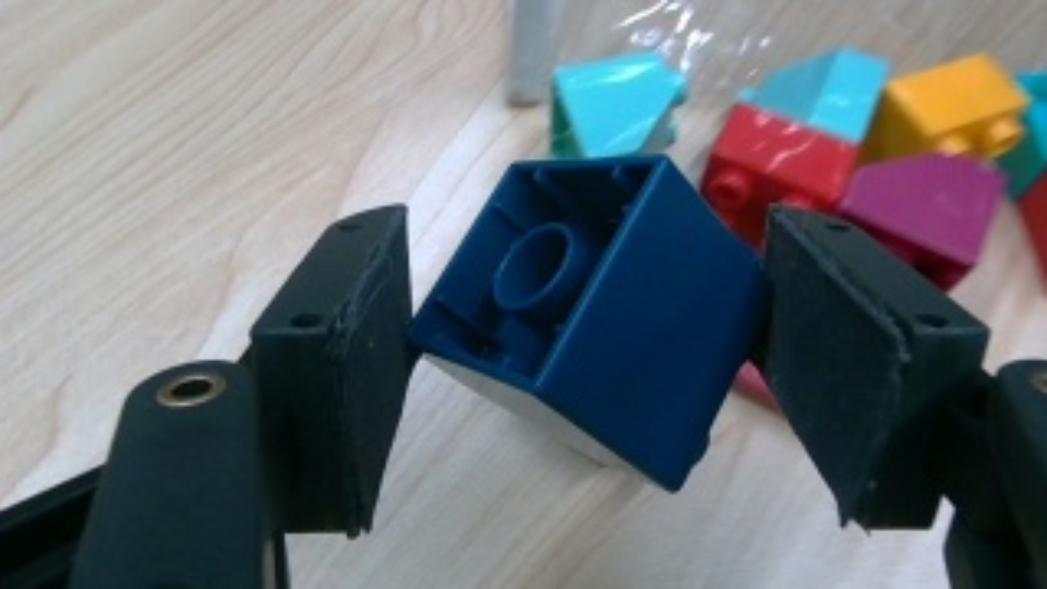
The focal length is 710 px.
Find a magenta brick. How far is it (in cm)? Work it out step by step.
Pixel: (924, 204)
Endpoints: (880, 164), (987, 240)
Size in the image = √((987 − 880)² + (240 − 164)²) = 131 px
Actual size ≈ 2.8 cm
Depth = focal length × actual size / size in the image = 710 × 2.8 / 131 = 15.2 cm
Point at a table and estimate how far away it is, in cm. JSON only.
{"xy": [96, 93], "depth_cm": 22.1}
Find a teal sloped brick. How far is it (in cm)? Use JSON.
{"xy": [613, 103], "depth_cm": 17.6}
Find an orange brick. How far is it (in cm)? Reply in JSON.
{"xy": [953, 99], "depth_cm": 17.7}
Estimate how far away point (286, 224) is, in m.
0.20
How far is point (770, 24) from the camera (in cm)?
23.6
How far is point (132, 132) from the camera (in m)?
0.21
